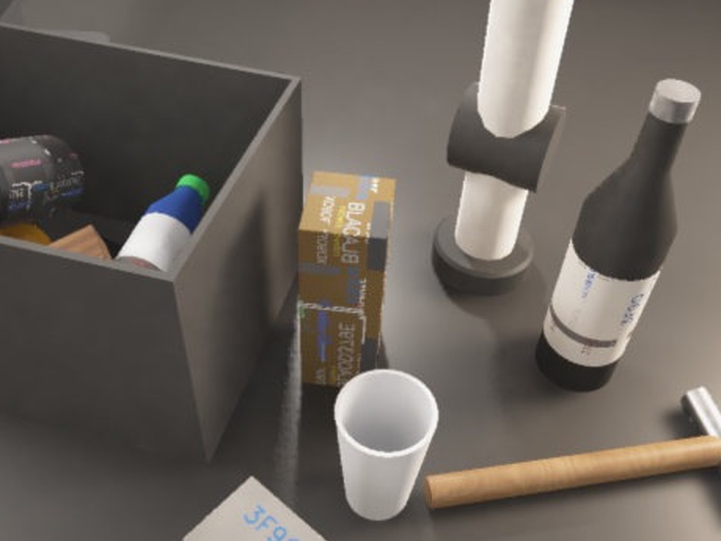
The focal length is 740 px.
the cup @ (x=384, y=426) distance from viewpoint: 595mm
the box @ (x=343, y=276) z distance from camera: 581mm
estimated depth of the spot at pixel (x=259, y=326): 687mm
